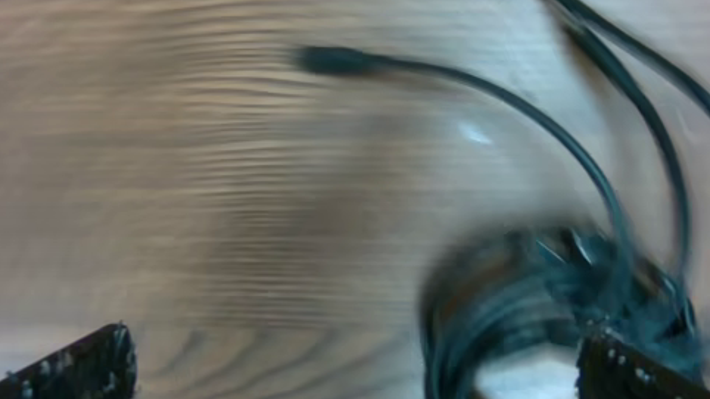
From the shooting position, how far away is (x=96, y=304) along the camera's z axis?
22.6cm

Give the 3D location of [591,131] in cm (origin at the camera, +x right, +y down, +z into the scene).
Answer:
(9.1, -2.6, 18.1)

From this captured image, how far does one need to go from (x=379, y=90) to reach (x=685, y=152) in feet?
0.39

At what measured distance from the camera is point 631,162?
181mm

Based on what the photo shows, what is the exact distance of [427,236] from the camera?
197 millimetres

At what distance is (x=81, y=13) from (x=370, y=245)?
0.522 feet

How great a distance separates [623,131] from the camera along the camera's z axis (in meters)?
0.18

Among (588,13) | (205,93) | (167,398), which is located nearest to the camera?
(588,13)

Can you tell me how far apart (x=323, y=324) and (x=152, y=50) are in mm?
138

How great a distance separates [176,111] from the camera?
20.5 centimetres

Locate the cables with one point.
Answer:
(538, 317)

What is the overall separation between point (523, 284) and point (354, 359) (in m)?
0.08

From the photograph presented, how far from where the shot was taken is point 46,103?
0.21 m

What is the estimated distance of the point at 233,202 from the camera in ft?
0.68

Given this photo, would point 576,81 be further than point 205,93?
No

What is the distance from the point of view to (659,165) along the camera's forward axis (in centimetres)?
18.0

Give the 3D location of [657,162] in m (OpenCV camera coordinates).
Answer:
(0.116, -0.014, 0.179)

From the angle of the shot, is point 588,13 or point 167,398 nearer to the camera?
point 588,13
